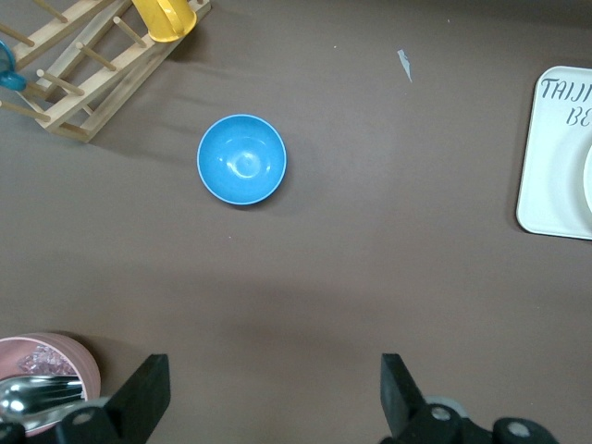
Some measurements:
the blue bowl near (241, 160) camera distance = 57.1 cm.
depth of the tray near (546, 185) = 57.5 cm.
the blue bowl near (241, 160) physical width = 13.6 cm.
